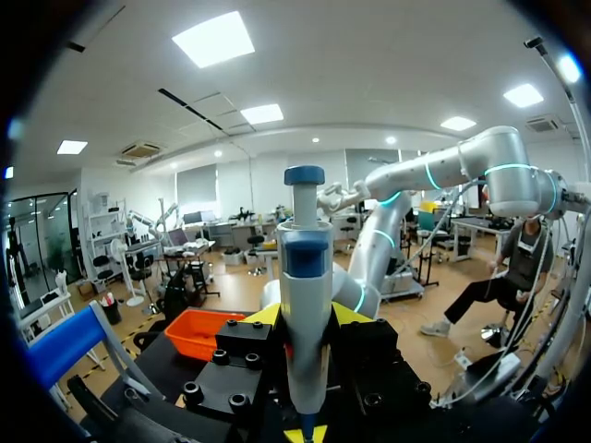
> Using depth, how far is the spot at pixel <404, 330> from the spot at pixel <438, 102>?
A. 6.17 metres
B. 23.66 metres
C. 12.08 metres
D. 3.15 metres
D
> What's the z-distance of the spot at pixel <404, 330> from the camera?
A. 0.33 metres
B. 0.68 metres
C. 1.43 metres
C
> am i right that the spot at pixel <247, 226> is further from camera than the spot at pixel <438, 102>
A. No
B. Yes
B
